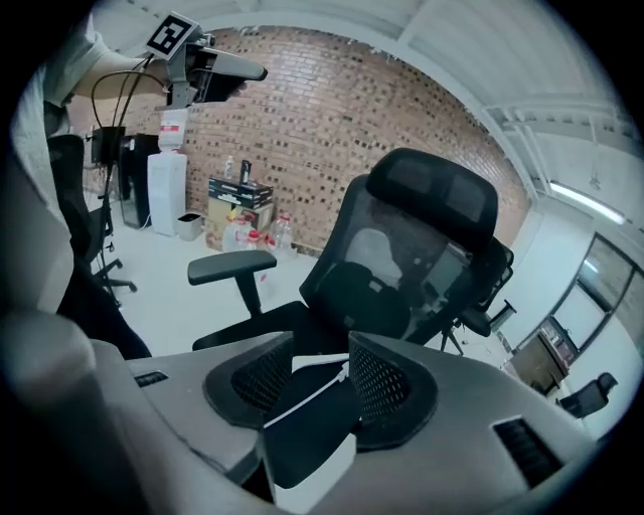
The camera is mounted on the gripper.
- Roughly how far is the point at (x=401, y=198) from the point at (x=254, y=246) in the actual scene?
- The estimated distance from the point at (x=254, y=246) to the point at (x=401, y=198) is 1.30 m.
- For this image, determine the depth of the point at (x=254, y=246).
- The picture puts the point at (x=254, y=246) at a depth of 1.43 m.
- What's the distance to the point at (x=288, y=251) from the camera position?
- The point at (x=288, y=251) sits 2.54 m from the camera.
- Estimate how far from the lens the point at (x=351, y=151) is.
- The distance between the lens and the point at (x=351, y=151) is 1.99 m.
- Distance of the point at (x=404, y=127) from the lens?
- The distance between the lens and the point at (x=404, y=127) is 1.74 m.
